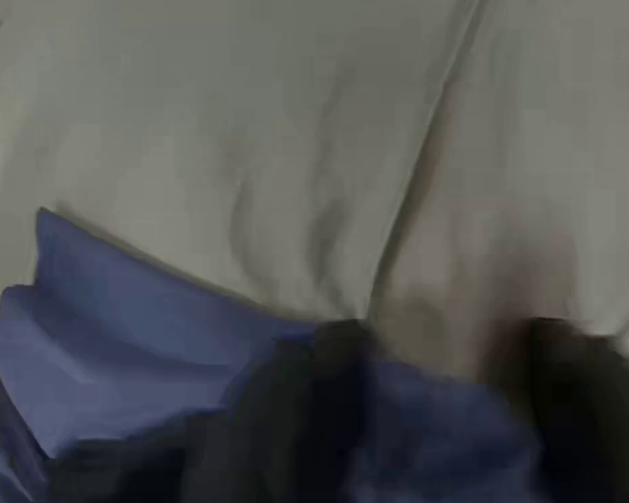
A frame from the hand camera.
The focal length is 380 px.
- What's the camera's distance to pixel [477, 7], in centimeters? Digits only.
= 11.3
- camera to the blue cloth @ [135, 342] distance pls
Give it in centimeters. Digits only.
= 14.0
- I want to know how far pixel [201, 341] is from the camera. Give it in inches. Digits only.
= 5.1
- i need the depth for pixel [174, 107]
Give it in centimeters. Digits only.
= 15.3
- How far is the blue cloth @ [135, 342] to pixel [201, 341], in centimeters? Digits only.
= 3.3
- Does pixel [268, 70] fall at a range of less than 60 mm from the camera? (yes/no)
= No.
